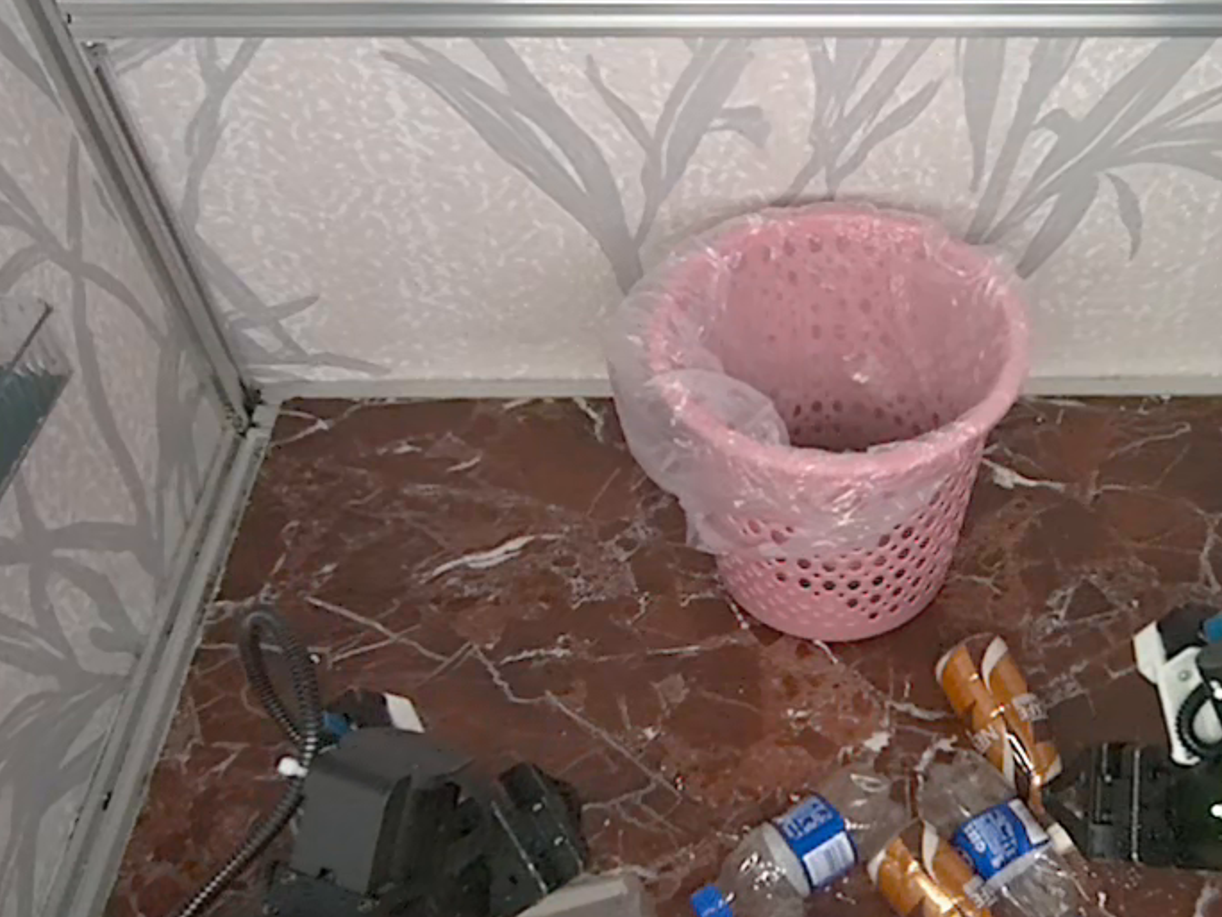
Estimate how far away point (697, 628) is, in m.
1.075
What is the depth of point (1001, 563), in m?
1.117
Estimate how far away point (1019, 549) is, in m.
1.130
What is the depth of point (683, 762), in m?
0.995
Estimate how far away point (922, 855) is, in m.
0.877
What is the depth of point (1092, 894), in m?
0.926
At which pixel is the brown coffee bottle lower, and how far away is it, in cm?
(913, 869), 87.3 cm
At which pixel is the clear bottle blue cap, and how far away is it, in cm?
(810, 846), 89.1 cm
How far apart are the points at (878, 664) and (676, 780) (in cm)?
18.6
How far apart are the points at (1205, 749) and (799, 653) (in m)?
0.407
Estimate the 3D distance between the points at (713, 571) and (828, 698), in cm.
15.0
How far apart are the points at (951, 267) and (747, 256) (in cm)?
15.4
